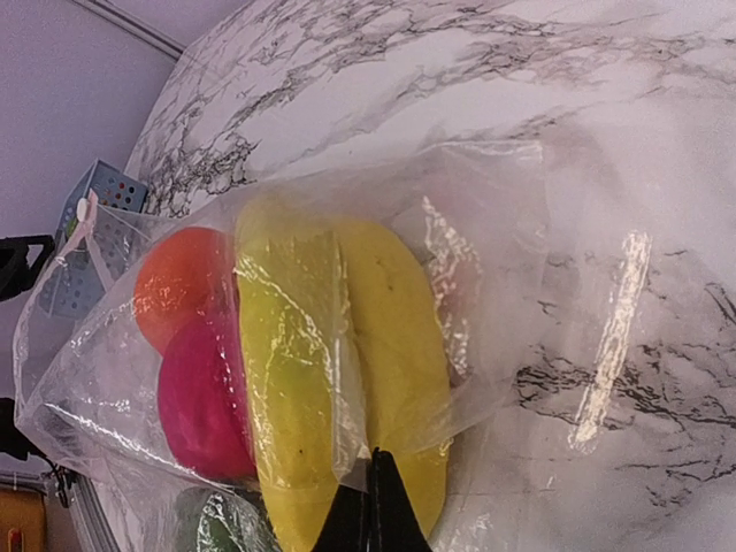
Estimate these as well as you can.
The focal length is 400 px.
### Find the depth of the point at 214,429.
Roughly 11.7 centimeters

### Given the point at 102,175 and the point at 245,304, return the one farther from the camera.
The point at 102,175

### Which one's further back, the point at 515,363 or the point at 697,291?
The point at 515,363

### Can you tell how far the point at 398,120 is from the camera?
Roughly 20.0 centimeters

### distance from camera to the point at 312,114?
Roughly 25.6 centimeters

